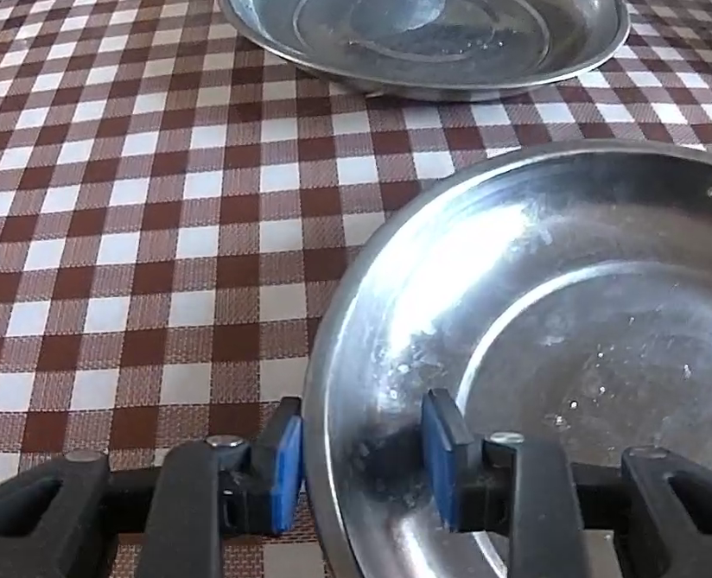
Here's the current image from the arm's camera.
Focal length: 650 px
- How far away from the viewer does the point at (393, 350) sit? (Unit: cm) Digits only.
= 17.4
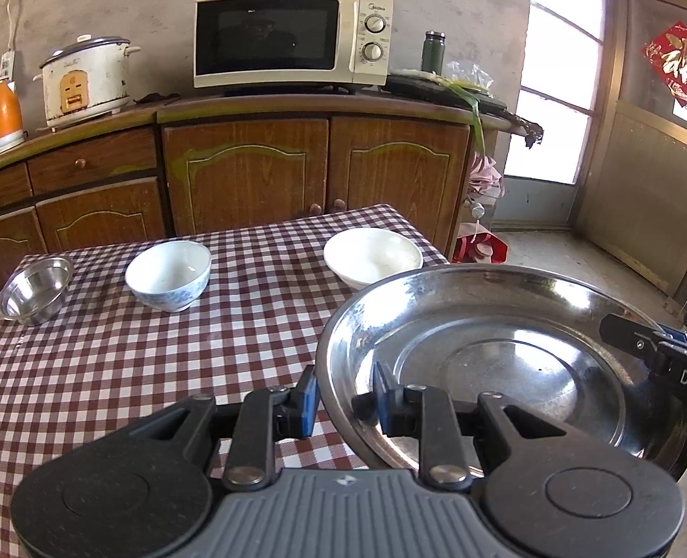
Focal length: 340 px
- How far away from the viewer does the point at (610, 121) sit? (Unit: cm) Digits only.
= 146.8
